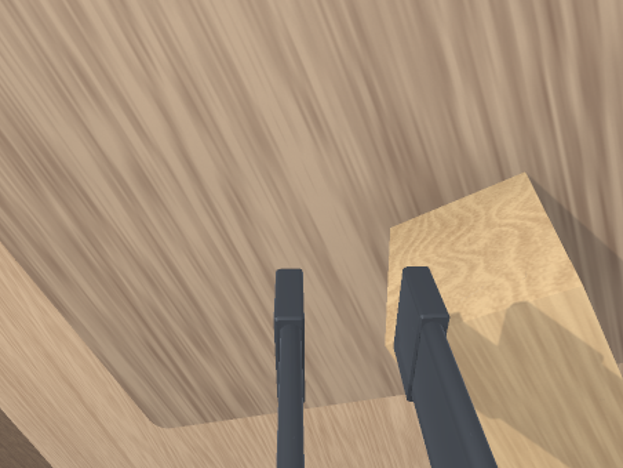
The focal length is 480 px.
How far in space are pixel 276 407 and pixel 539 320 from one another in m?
0.21

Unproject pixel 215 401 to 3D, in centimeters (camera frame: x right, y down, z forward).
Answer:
(-6.5, 11.2, 32.0)

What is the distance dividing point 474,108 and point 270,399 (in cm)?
21.7

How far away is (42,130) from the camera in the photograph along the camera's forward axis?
23.0 cm

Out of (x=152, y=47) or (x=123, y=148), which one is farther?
(x=123, y=148)

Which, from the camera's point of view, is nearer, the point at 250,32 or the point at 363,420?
the point at 250,32

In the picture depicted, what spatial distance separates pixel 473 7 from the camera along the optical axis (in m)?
0.17

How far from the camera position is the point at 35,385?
347 mm

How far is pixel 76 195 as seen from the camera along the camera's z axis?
248 millimetres

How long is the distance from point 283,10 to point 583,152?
5.22 inches

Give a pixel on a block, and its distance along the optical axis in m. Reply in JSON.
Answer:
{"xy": [521, 333], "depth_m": 0.151}

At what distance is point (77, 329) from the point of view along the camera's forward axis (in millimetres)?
305

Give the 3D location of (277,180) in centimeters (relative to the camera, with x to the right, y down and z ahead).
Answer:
(-1.6, -2.5, 22.4)

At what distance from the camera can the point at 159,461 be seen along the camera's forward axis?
37.3 centimetres

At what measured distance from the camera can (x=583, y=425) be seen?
6.61 inches

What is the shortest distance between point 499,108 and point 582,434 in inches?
4.85

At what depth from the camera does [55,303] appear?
0.967 ft

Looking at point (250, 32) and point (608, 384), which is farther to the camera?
point (250, 32)
